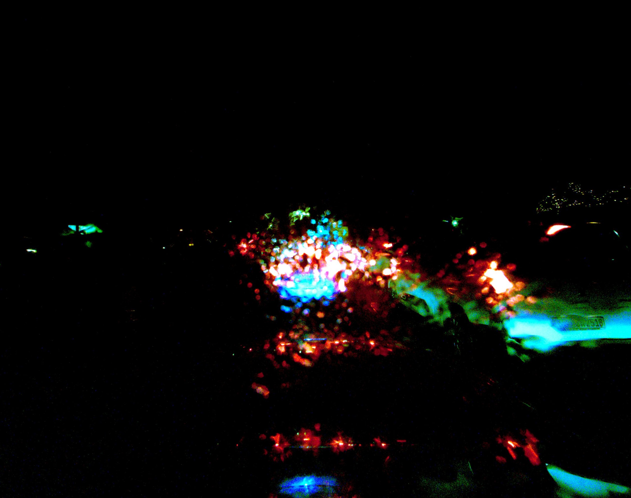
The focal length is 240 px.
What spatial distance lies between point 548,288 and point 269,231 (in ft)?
46.4

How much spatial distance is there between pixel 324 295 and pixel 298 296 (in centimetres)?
62

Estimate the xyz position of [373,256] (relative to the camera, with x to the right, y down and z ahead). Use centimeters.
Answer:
(227, 38, 994)

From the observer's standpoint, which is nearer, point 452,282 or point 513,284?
point 513,284

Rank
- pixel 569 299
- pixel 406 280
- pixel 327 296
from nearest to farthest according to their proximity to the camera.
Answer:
pixel 569 299 < pixel 406 280 < pixel 327 296

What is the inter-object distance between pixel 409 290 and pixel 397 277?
2.87 feet

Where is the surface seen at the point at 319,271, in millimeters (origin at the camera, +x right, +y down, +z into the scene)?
(-21, 588, 5800)

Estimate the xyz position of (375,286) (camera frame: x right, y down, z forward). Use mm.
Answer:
(2271, 1566, 9642)

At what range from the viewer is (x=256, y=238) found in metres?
53.1

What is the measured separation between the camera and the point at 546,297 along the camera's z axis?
2580mm

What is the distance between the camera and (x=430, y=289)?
3.98 m

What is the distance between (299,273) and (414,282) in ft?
8.50

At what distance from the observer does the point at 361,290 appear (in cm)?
877

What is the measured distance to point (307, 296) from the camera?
567 cm

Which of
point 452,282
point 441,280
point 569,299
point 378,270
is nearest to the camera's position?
point 569,299

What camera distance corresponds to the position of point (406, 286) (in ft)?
16.7

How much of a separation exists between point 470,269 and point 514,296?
1.69 feet

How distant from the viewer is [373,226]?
4767cm

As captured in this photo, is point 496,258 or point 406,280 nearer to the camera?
point 496,258

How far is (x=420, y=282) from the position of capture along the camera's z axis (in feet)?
14.3

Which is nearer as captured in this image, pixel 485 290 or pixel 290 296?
pixel 485 290

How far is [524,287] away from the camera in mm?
2617

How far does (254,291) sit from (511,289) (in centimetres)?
753
